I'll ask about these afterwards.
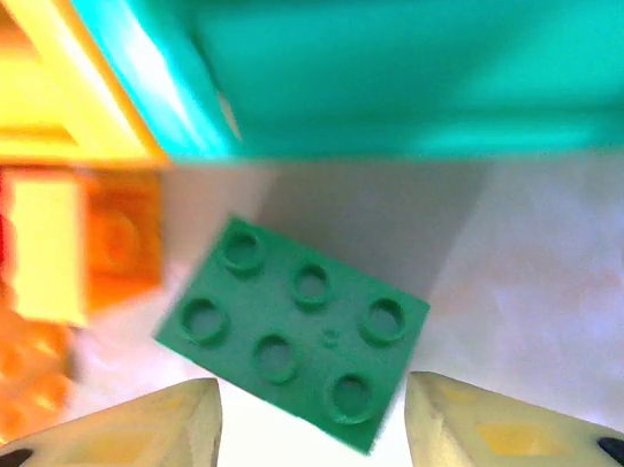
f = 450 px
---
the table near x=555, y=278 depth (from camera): 10 cm
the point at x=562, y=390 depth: 10 cm
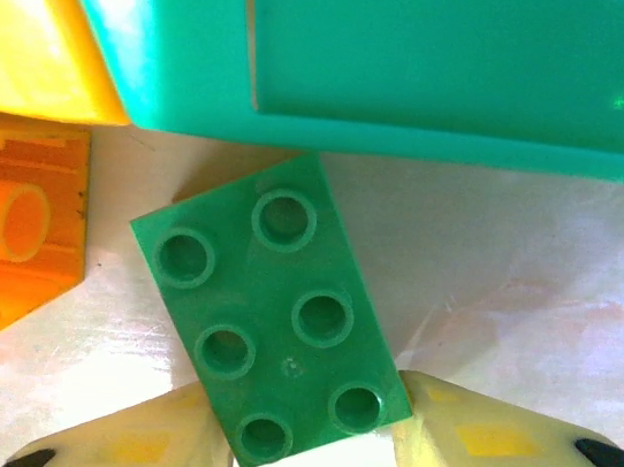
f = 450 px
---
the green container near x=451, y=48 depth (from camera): 4 cm
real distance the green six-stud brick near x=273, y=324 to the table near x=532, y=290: 5 cm
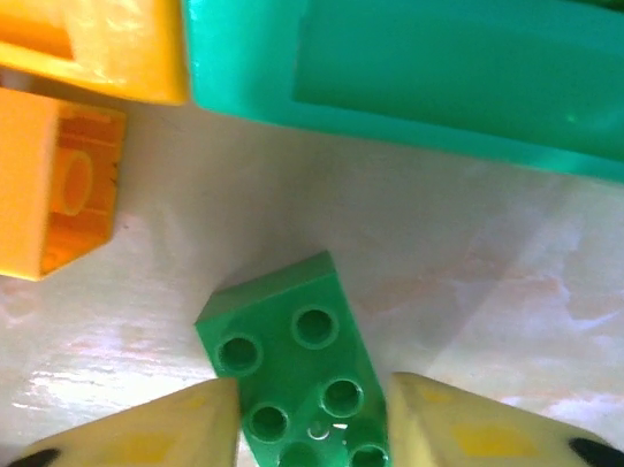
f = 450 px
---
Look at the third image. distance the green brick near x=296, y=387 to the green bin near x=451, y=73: 7 cm
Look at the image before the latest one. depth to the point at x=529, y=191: 9 cm
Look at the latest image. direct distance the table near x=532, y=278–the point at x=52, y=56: 11 cm
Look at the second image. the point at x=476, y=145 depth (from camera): 5 cm
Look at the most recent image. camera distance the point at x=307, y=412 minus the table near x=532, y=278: -2 cm
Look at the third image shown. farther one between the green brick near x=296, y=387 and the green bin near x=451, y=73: The green brick
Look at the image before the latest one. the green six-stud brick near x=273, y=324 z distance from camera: 7 cm
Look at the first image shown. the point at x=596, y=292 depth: 10 cm
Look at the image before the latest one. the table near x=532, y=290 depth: 9 cm
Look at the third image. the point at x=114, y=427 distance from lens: 7 cm
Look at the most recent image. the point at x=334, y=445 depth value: 9 cm
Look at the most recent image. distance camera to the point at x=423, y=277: 11 cm
